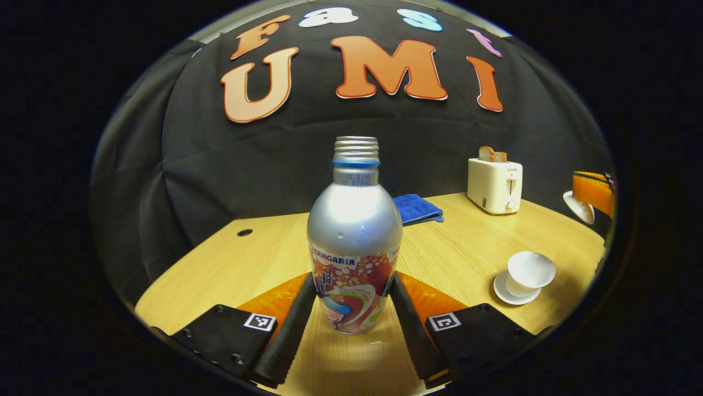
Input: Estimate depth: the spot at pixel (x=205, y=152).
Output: 0.452 metres
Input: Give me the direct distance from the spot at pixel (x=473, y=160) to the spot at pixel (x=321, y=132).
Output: 0.482 metres
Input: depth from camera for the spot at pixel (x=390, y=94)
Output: 0.415 metres
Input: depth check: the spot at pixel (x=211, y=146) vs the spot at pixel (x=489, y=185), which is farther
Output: the spot at pixel (x=211, y=146)
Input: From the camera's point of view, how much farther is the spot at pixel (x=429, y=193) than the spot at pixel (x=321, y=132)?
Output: 0.098 metres
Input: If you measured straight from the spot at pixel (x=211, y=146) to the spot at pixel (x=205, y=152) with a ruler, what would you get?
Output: 0.041 metres
